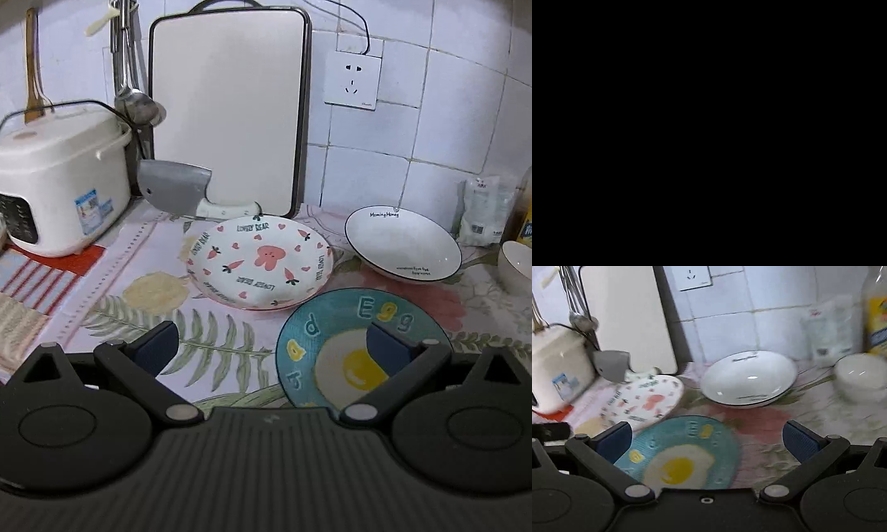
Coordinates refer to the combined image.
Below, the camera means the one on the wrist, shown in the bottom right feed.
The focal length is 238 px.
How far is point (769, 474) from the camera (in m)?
0.30
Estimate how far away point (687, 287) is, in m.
0.53
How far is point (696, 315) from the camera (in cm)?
56.7
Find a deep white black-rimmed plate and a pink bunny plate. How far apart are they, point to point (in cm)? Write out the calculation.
Deep white black-rimmed plate: pixel (748, 377), depth ≈ 51.9 cm
Pink bunny plate: pixel (644, 401), depth ≈ 53.2 cm
Difference in the image plane ≈ 24.1 cm
Depth difference = 53.2 - 51.9 = 1.3 cm
Total distance = sqrt(difference in the image plane^2 + depth difference^2) = sqrt(24.1^2 + 1.3^2) = 24.1 cm
